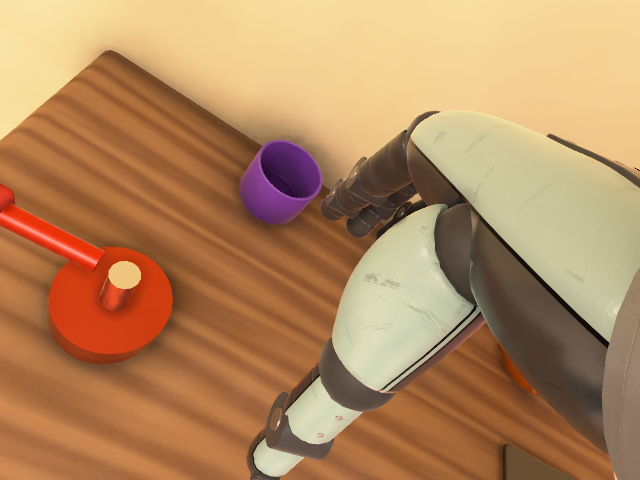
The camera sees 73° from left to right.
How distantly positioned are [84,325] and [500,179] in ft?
0.769

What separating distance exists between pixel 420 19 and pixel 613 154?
0.176 metres

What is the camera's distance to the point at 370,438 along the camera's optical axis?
0.326m

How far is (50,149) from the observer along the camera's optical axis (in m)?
0.299

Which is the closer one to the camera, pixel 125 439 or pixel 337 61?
pixel 125 439

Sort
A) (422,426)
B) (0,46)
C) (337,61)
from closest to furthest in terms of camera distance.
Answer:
1. (337,61)
2. (422,426)
3. (0,46)

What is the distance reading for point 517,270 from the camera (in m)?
0.069

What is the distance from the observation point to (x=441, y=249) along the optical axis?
88 millimetres

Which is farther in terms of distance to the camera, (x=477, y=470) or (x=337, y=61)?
(x=477, y=470)

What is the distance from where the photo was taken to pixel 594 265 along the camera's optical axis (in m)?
0.059

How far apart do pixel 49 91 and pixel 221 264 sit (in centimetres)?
26.7

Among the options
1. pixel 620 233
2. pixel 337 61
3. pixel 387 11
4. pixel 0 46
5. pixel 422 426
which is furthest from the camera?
pixel 0 46

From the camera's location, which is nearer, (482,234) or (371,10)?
(482,234)

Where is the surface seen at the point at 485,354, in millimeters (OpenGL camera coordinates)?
(166, -115, -433)

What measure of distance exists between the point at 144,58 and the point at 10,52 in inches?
5.57

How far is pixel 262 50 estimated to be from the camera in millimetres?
330

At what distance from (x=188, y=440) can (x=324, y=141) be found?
25.4cm

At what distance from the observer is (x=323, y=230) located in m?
0.396

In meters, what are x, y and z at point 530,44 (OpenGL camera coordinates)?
(0.136, 0.126, -0.279)

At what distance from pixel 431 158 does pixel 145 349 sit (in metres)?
0.233

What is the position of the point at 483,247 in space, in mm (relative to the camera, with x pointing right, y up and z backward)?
(29, -1, -78)

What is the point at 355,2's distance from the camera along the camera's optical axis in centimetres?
28.7

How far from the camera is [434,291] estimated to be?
8.7 cm
